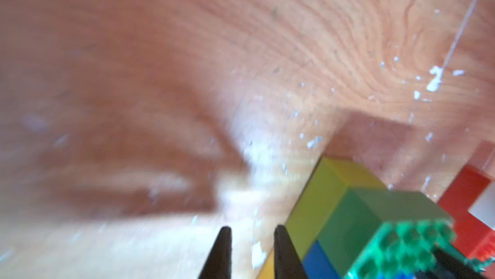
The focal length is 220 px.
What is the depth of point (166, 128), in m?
0.076
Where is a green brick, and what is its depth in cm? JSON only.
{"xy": [384, 229], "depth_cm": 8.5}
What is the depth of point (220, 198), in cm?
10.0
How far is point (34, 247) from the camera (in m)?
0.076
